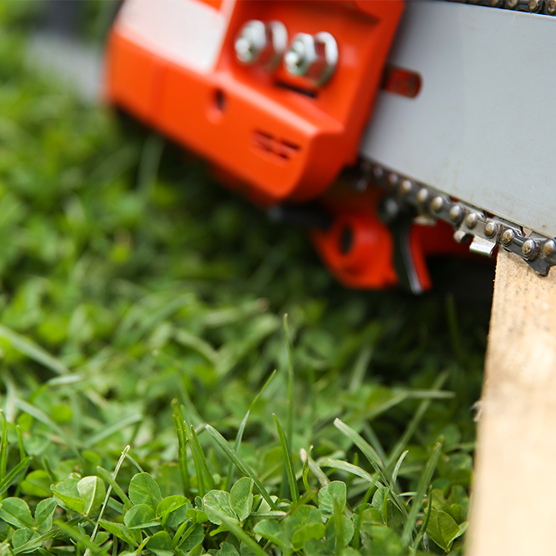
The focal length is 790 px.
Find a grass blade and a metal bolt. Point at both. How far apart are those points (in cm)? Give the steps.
Grass blade: at (288, 404), depth ≈ 29.6 cm
Metal bolt: at (312, 57), depth ≈ 31.6 cm
Offset across the image ≈ 13.7 cm
Depth offset = 31.6 - 29.6 = 2.0 cm
Distance = √(offset across the image² + depth offset²) = √(13.7² + 2.0²) = 13.8 cm
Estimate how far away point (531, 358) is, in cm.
24.2
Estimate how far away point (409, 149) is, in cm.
30.8
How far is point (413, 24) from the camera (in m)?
0.311
